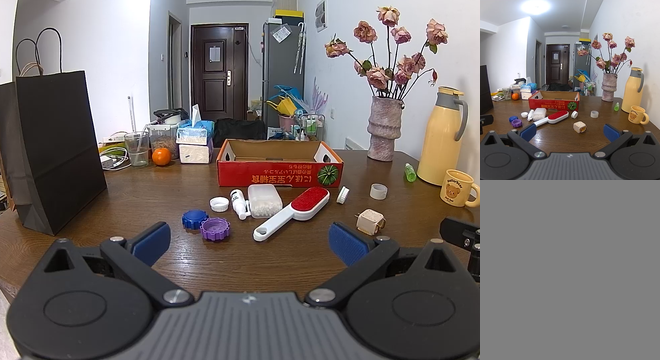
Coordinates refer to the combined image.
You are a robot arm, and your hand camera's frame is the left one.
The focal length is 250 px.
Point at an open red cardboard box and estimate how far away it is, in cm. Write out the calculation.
Location: (280, 170)
Edges: (216, 162), (343, 164)
Span in the image = sqrt((343 - 216)^2 + (164 - 162)^2) = 127 px
True span: about 32.9 cm
Distance = focal length * true span / span in the image = 250 * 32.9 / 127 = 64.8 cm
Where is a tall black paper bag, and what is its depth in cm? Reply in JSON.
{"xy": [52, 154], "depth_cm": 40.1}
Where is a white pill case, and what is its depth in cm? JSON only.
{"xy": [264, 200], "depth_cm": 50.2}
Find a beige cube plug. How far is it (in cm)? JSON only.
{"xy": [371, 222], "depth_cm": 43.1}
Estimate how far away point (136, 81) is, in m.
2.747
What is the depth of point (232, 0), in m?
4.078
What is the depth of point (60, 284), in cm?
5.1
